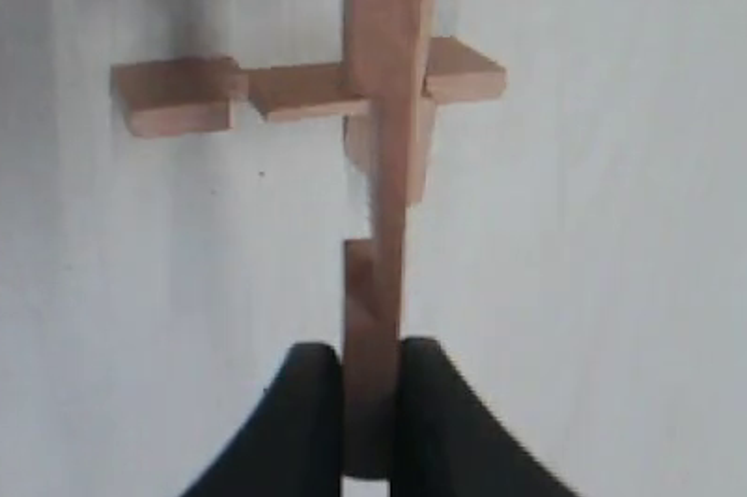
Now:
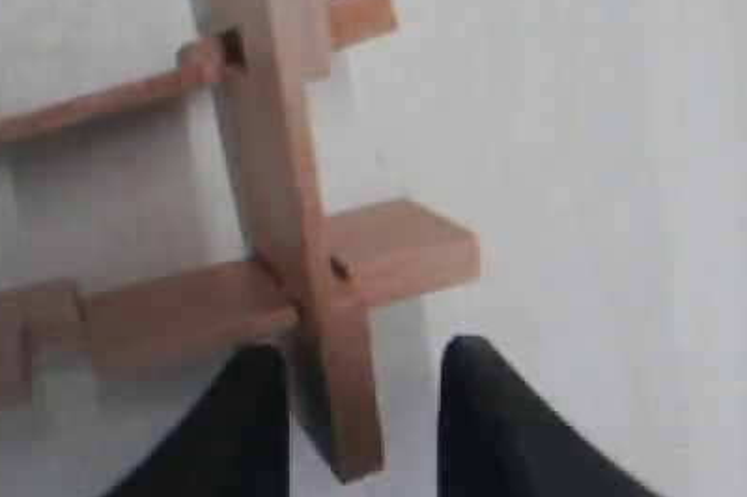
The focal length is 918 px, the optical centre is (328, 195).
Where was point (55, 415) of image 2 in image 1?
[199, 137]
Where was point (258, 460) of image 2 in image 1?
on the gripper
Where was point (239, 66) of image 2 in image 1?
out of view
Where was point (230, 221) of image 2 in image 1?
[335, 33]
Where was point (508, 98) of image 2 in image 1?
out of view
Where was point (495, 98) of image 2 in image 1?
out of view
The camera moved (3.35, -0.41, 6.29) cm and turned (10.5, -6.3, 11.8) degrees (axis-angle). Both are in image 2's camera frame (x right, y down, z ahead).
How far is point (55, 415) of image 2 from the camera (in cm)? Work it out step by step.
Match in image 1: (199, 137)
Lens distortion: small
Corrected for the turn = (199, 137) rotated by (-10.5, 6.3, -11.8) degrees = (308, 322)
Disparity in x = 308 - 55 = 253 px
Pixels from centre = 308 - 328 = -20 px
Depth = (focal length * move right - pixels from centre * move ahead) / disparity = (918 * 3.35 - (-20) * 6.29) / 253 = (3075.3 - (-125.8)) / 253 = 3201.1 / 253 = 12.7 cm
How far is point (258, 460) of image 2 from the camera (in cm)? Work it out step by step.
Match in image 1: it moves with the camera, so can't triangulate
Depth by eye: about 9.2 cm
